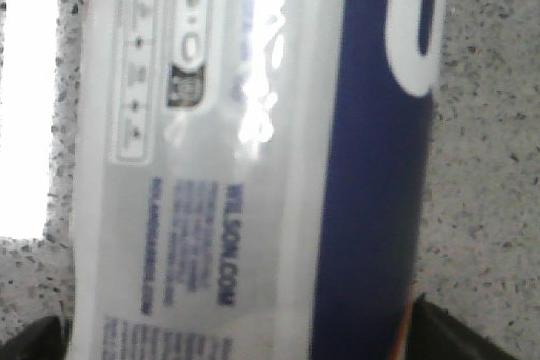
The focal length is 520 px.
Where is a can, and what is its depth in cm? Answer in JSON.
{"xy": [256, 104], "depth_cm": 7.6}
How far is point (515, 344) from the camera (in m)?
0.172
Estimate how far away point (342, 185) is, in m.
0.079
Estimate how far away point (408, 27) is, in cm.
8.2
